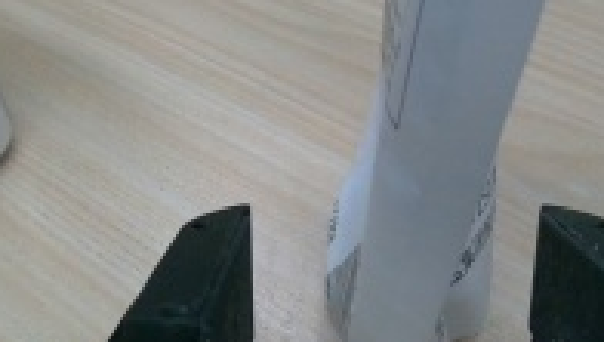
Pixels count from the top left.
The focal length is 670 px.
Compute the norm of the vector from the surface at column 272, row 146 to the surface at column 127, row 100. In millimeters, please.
54 mm

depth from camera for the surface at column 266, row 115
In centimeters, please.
22.3 cm

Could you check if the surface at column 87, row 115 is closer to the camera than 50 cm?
yes

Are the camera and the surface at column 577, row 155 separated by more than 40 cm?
no

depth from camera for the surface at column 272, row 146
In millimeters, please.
213 mm

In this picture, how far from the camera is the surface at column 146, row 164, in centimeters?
20.8 cm

